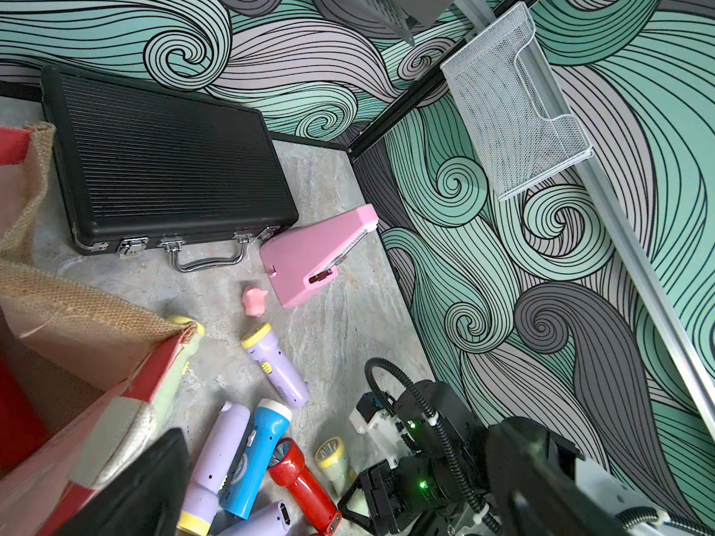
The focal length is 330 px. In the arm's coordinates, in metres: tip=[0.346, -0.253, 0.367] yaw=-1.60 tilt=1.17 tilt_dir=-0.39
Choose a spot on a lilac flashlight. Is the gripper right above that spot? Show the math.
Lilac flashlight: pixel (261, 343)
Where the gripper would land: (111, 463)
Error right in the picture ≈ 0.129 m
Error up in the picture ≈ 0.133 m
Picture right, in the arm's axes = (cos(yaw), sin(yaw)) = (cos(-1.60), sin(-1.60)) = (-0.029, -1.000)
Picture up, in the arm's axes = (-sin(yaw), cos(yaw)) = (1.000, -0.029)
Move = error right × picture right + error up × picture up = 0.129 × (-0.029, -1.000) + 0.133 × (1.000, -0.029) = (0.129, -0.133) m
New position = tip + move = (0.346, -0.253) + (0.129, -0.133) = (0.475, -0.386) m
Length of the move = √(0.129² + (-0.133)²) = 0.185 m
Lined up (within 0.02 m)? 0.185 ≥ 0.02, so no
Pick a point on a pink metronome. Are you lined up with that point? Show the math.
Pink metronome: pixel (302, 254)
Where the gripper would land: (111, 463)
Error right in the picture ≈ 0.157 m
Error up in the picture ≈ 0.255 m
Picture right, in the arm's axes = (cos(yaw), sin(yaw)) = (cos(-1.60), sin(-1.60)) = (-0.029, -1.000)
Picture up, in the arm's axes = (-sin(yaw), cos(yaw)) = (1.000, -0.029)
Move = error right × picture right + error up × picture up = 0.157 × (-0.029, -1.000) + 0.255 × (1.000, -0.029) = (0.250, -0.164) m
New position = tip + move = (0.346, -0.253) + (0.250, -0.164) = (0.596, -0.417) m
Length of the move = √(0.250² + (-0.164)²) = 0.299 m
Lined up (within 0.02 m)? 0.299 ≥ 0.02, so no
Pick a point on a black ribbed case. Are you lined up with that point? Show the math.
Black ribbed case: pixel (170, 169)
Where the gripper would land: (111, 463)
Error right in the picture ≈ -0.044 m, after correcting for the viewing angle (in raw pixels, the point is right of the landing spot)
Error up in the picture ≈ 0.307 m
Picture right, in the arm's axes = (cos(yaw), sin(yaw)) = (cos(-1.60), sin(-1.60)) = (-0.029, -1.000)
Picture up, in the arm's axes = (-sin(yaw), cos(yaw)) = (1.000, -0.029)
Move = error right × picture right + error up × picture up = -0.044 × (-0.029, -1.000) + 0.307 × (1.000, -0.029) = (0.308, 0.035) m
New position = tip + move = (0.346, -0.253) + (0.308, 0.035) = (0.654, -0.218) m
Length of the move = √(0.308² + 0.035²) = 0.310 m
Lined up (within 0.02 m)? 0.310 ≥ 0.02, so no
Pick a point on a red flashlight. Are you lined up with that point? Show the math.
Red flashlight: pixel (290, 472)
Where the gripper would land: (111, 463)
Error right in the picture ≈ 0.192 m
Error up in the picture ≈ -0.006 m
Picture right, in the arm's axes = (cos(yaw), sin(yaw)) = (cos(-1.60), sin(-1.60)) = (-0.029, -1.000)
Picture up, in the arm's axes = (-sin(yaw), cos(yaw)) = (1.000, -0.029)
Move = error right × picture right + error up × picture up = 0.192 × (-0.029, -1.000) + (-0.006) × (1.000, -0.029) = (-0.012, -0.192) m
New position = tip + move = (0.346, -0.253) + (-0.012, -0.192) = (0.334, -0.445) m
Length of the move = √((-0.012)² + (-0.192)²) = 0.192 m
Lined up (within 0.02 m)? 0.192 ≥ 0.02, so no
